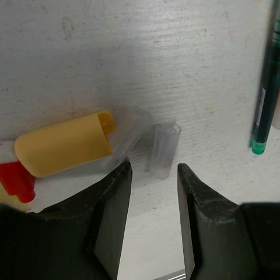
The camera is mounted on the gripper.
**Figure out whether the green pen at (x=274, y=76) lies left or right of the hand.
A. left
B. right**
B.

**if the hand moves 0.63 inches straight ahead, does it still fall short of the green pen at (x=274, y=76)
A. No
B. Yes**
B.

